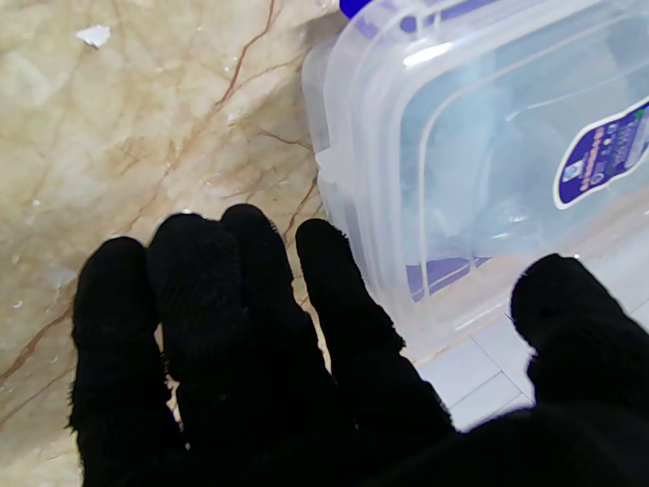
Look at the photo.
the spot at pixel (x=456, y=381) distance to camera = 39.2 centimeters
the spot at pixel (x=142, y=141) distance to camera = 13.8 centimeters
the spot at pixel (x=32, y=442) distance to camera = 20.4 centimeters
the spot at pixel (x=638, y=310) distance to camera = 40.1 centimeters
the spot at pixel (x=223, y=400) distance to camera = 7.4 centimeters
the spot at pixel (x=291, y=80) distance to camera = 15.0 centimeters
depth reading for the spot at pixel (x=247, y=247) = 10.2 centimeters
